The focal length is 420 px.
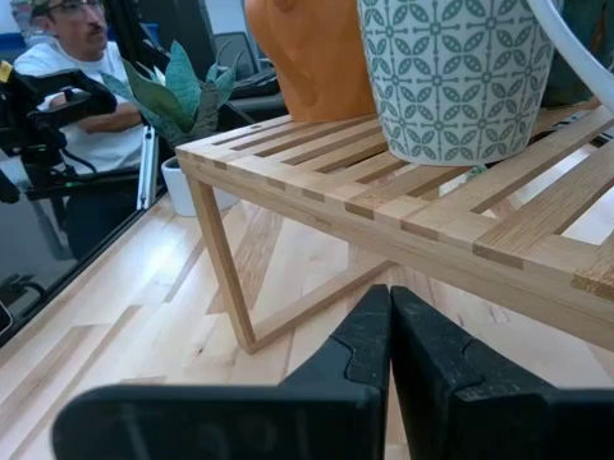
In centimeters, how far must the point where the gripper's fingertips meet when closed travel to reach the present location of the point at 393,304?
1.8

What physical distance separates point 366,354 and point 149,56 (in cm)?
80.6

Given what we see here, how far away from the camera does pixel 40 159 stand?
892mm

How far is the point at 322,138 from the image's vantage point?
9.66 inches

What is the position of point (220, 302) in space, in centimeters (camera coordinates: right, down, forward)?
(-8.6, 7.3, 43.0)

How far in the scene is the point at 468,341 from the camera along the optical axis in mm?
69

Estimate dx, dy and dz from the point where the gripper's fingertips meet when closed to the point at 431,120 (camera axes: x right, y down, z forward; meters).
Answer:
(0.027, -0.063, 0.053)

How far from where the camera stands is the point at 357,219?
0.155m

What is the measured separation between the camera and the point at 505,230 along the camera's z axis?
0.393 feet

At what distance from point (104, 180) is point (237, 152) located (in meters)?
0.743

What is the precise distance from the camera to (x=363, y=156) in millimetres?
213

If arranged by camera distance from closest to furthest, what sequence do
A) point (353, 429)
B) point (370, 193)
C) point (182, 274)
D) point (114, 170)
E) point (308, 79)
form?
point (353, 429) < point (370, 193) < point (308, 79) < point (182, 274) < point (114, 170)

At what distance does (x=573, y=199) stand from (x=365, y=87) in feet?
0.584

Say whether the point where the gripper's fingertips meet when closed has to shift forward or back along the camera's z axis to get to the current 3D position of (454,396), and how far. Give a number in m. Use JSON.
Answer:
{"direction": "back", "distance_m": 0.052}

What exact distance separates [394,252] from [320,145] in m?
0.108

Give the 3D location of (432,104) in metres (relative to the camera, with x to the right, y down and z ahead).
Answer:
(0.049, -0.049, 0.156)

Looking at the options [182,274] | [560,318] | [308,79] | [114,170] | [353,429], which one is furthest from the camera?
[114,170]

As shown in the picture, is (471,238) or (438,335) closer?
(438,335)

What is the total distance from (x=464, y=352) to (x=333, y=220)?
106mm

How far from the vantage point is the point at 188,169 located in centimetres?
27.9

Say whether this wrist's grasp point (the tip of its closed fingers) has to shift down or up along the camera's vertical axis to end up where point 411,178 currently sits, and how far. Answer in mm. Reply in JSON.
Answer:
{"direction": "up", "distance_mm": 41}

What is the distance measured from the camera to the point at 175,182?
0.651m

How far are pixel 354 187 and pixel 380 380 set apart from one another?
0.379 ft

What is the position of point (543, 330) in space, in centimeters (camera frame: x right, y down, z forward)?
(18.0, 7.7, 29.6)

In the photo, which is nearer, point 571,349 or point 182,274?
point 571,349

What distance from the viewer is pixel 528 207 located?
13.0cm

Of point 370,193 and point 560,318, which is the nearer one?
point 560,318
